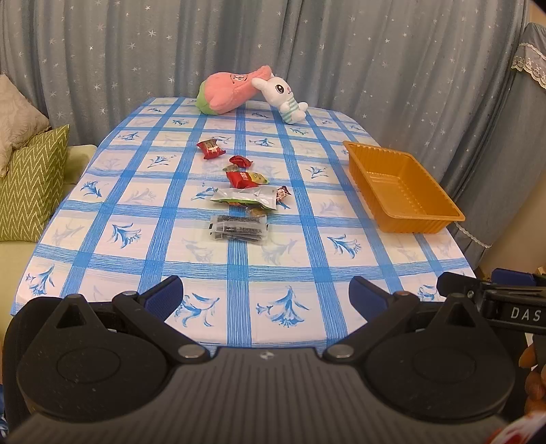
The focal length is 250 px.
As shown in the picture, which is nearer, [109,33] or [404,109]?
[109,33]

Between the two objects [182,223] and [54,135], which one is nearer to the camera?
[182,223]

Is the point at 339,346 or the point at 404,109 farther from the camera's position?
the point at 404,109

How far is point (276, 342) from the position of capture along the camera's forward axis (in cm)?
26.8

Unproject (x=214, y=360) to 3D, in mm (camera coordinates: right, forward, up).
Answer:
(-13, 56, -36)

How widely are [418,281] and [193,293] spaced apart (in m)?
0.35

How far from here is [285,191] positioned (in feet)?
1.50

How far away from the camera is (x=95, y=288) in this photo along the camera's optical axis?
272 mm

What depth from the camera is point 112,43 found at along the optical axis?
2.260ft

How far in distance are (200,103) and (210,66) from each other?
0.29 metres

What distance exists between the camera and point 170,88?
86.1 cm

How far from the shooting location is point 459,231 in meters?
1.15

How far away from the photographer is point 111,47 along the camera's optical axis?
2.298ft

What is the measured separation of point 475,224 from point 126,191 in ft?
5.20

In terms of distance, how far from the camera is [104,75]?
0.76 metres

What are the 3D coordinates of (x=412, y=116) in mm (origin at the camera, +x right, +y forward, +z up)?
(740, 1068, 506)

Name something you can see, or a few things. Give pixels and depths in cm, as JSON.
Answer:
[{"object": "pink plush", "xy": [228, 90], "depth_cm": 67.2}, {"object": "white rabbit plush", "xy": [285, 95], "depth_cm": 68.8}, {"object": "empty orange tray", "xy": [402, 188], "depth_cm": 57.8}, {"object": "red candy", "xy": [210, 148], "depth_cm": 53.1}, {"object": "silver-green pouch", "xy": [246, 196], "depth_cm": 42.5}, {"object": "table", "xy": [273, 252], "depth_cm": 37.1}]

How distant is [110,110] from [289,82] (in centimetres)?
76.5
